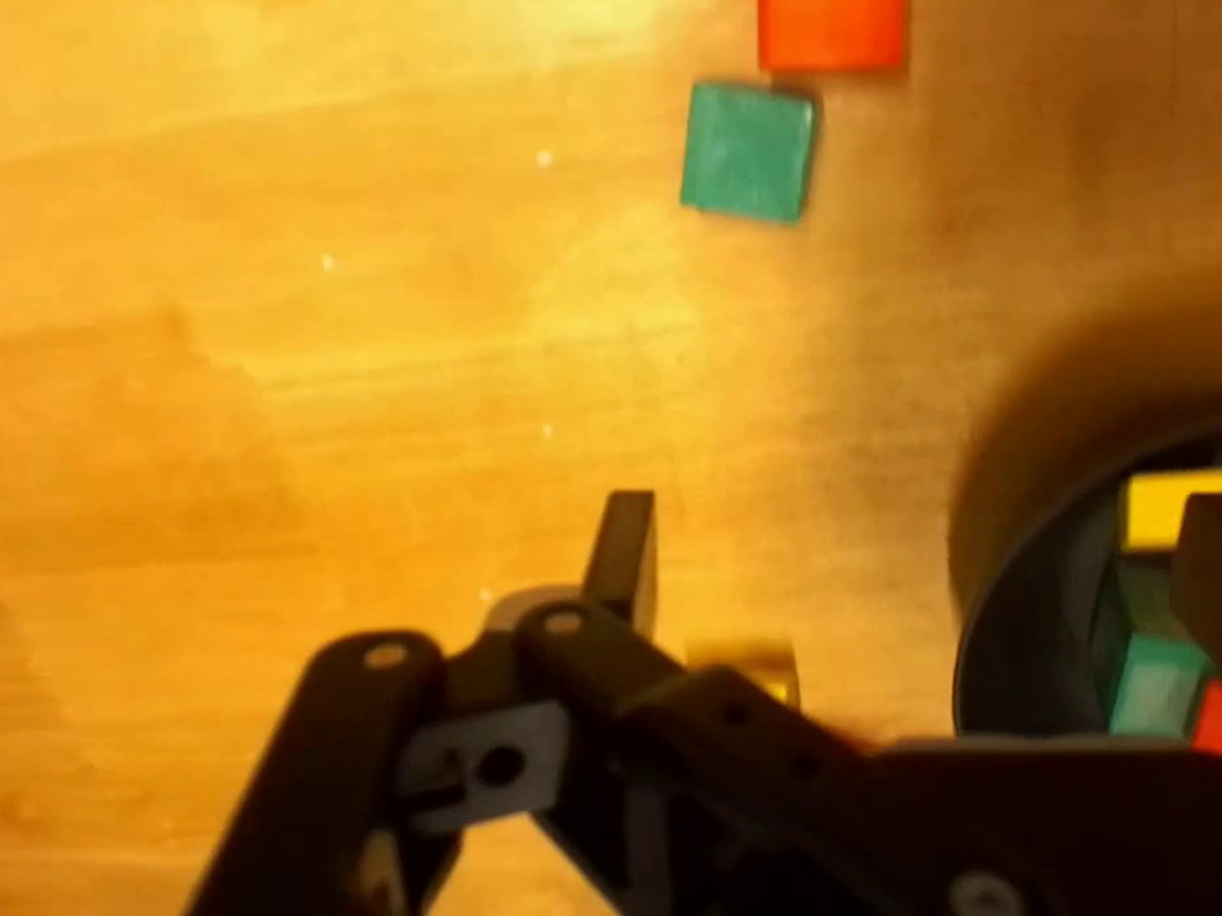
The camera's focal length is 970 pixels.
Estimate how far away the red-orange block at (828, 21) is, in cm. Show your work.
True size ≈ 3.8 cm
Endpoints: (757, 21), (907, 21)
Apparent size = 907 − 757 = 150 px
Depth = focal length × true size / apparent size = 970 × 3.8 / 150 = 24.6 cm
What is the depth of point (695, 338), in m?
0.310
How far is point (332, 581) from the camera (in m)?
0.368
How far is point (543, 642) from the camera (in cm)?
11.0
